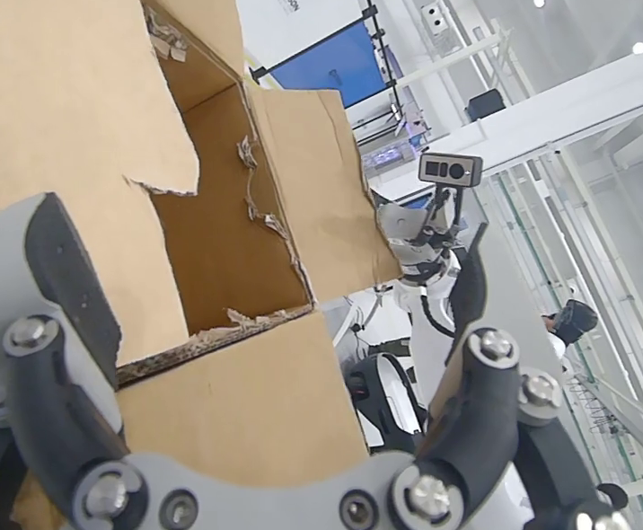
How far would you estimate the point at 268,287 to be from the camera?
16.00 inches

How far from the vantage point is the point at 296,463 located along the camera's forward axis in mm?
244

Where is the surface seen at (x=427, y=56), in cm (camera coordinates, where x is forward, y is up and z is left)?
(581.3, 289.0, -148.8)

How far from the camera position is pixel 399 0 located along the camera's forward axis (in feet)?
18.793

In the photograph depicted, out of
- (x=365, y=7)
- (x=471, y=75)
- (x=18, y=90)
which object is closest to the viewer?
(x=18, y=90)

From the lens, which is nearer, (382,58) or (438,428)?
(438,428)

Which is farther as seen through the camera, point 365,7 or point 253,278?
point 365,7

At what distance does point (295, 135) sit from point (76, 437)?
0.455 m

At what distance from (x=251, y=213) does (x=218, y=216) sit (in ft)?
0.115

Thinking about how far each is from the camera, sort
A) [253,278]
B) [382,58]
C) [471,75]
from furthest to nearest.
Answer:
[471,75], [382,58], [253,278]

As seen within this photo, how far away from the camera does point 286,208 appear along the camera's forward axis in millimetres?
413

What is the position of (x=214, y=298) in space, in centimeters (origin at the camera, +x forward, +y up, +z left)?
(41.6, -3.3, 10.4)

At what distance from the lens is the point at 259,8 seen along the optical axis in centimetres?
276.1

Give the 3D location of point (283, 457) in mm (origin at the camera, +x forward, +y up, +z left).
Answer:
(233, -100, 20)

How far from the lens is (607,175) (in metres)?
6.093

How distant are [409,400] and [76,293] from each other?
306.4 centimetres

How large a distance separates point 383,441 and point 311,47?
2955 millimetres

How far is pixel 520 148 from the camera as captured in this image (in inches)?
190.21

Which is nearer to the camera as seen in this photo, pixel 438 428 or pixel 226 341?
pixel 438 428

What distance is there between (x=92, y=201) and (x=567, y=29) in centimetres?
674.1

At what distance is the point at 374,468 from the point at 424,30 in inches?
265.23

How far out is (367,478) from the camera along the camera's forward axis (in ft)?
0.226

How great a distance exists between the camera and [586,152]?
19.915 feet
